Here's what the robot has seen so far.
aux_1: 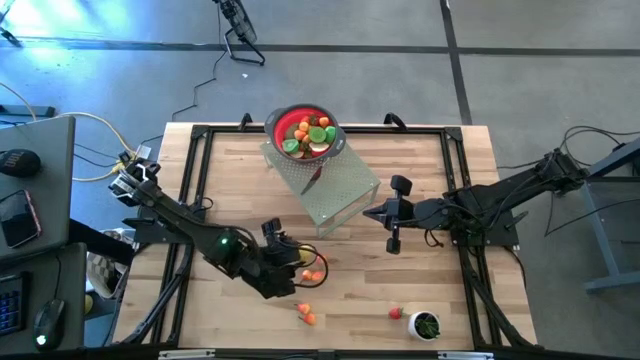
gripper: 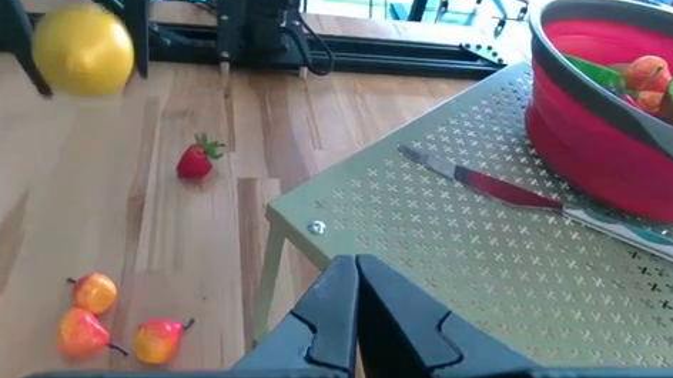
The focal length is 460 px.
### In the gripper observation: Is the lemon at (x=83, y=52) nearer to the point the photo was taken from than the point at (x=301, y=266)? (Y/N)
Y

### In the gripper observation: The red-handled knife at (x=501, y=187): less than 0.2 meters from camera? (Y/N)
N

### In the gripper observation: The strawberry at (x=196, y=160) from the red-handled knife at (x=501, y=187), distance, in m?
Estimated: 0.295 meters.

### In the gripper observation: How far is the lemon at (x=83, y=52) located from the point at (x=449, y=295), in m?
About 0.207 meters, straight-line.

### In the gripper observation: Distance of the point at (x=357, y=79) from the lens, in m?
Looks like 0.667 meters.

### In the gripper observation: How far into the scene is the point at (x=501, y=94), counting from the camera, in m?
Around 0.394 meters.

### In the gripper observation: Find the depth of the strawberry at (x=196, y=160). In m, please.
Looks like 0.459 meters.

